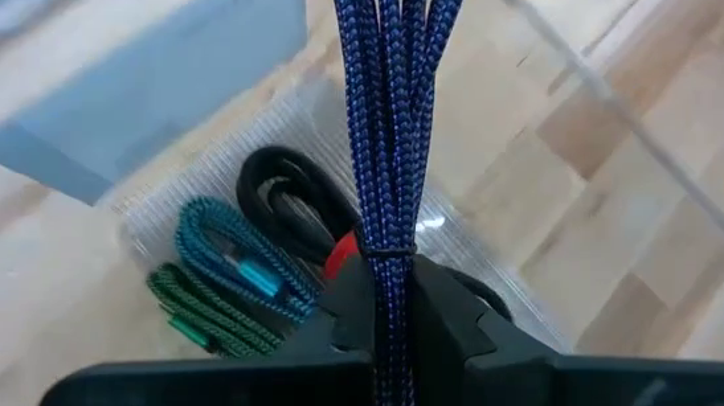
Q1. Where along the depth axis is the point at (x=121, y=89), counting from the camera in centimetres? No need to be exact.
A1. 19

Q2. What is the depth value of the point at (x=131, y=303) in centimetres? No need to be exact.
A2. 18

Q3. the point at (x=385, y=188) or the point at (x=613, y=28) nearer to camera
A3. point at (x=385, y=188)

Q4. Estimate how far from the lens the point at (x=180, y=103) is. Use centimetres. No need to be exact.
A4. 19

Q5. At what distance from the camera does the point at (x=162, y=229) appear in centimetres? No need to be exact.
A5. 18

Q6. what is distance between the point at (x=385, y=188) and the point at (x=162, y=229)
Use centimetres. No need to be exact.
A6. 13

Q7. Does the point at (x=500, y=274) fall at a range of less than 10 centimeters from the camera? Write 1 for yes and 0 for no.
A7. 0

